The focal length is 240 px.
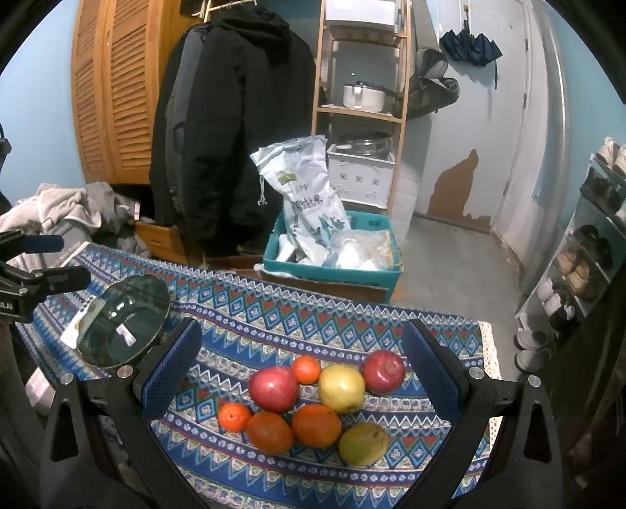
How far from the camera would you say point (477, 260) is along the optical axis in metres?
1.207

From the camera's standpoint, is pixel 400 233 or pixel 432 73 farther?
pixel 400 233

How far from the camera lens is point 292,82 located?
2.197ft

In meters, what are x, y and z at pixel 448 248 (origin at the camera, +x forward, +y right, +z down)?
(1.298, 0.896, -0.032)

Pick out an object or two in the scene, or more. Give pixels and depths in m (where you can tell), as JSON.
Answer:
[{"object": "teal crate", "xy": [333, 270], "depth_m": 0.577}, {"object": "green-yellow pear", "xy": [363, 444], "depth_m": 0.209}, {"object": "dark green glass bowl", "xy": [121, 325]}, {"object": "woven cloth", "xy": [313, 325], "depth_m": 0.424}, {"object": "small orange", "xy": [306, 370], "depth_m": 0.326}, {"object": "yellow apple", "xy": [341, 388], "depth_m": 0.290}]

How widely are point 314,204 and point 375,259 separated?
22.8cm

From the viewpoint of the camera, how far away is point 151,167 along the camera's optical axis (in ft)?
2.208

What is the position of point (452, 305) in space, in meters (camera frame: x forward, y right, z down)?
(0.946, 0.693, 0.242)

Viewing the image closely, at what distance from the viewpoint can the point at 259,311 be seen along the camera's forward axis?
1.455 ft

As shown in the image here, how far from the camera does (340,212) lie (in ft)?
2.369

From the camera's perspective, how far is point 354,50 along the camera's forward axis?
71.8 cm

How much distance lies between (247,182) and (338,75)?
2.039ft

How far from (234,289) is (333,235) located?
0.316 meters

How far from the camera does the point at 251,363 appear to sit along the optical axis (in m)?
0.363

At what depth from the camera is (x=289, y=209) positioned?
2.060ft

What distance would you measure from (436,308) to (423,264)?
31.0cm

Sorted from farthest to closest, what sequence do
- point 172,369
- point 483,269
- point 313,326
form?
1. point 483,269
2. point 313,326
3. point 172,369
